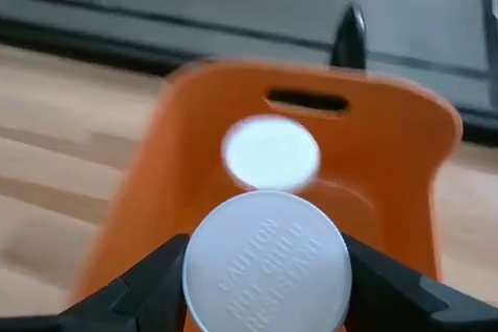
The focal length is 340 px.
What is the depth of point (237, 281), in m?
0.088
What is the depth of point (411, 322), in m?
0.064
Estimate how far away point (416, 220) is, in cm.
18.3
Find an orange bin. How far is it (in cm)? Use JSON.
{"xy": [387, 141], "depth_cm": 20.0}
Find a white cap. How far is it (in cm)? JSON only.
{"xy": [271, 147], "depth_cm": 18.3}
